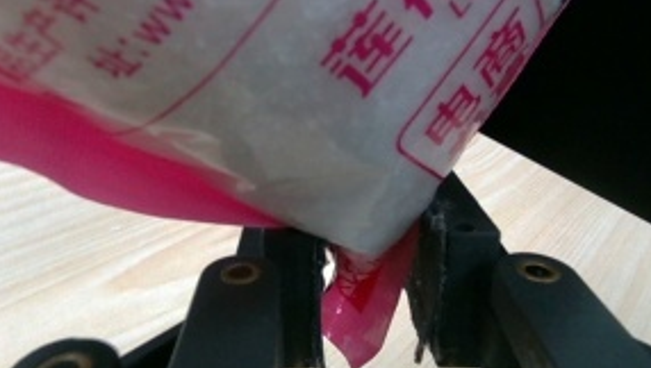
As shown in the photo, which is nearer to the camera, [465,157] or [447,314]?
[447,314]

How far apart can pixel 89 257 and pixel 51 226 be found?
24 mm

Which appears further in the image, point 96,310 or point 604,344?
point 96,310

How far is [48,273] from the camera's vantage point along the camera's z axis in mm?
175

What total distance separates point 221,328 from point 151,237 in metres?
0.150

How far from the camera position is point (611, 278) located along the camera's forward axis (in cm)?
24.8

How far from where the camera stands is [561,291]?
0.068 meters

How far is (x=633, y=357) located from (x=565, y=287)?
1.4 centimetres

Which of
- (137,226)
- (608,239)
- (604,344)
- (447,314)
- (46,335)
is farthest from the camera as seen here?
(608,239)

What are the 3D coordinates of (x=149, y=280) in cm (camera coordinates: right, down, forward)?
(-6.5, 3.5, 18.2)

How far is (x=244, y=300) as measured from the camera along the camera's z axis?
6.7 cm

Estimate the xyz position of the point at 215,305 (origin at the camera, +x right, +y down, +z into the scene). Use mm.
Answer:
(-15, 16, 66)

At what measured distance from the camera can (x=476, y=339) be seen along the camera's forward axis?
0.081 m

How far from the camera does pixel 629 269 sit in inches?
10.14

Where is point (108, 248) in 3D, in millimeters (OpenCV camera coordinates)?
(-84, 25, 190)

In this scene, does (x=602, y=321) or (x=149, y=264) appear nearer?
(x=602, y=321)

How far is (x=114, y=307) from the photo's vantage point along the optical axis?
0.170 m

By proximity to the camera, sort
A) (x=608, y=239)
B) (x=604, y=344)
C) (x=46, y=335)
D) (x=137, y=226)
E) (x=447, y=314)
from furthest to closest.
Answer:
1. (x=608, y=239)
2. (x=137, y=226)
3. (x=46, y=335)
4. (x=447, y=314)
5. (x=604, y=344)

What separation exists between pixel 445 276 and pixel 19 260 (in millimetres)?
163

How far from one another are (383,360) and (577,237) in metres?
0.154

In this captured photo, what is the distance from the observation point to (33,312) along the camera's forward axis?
0.161m

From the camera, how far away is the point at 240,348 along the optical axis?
0.191ft
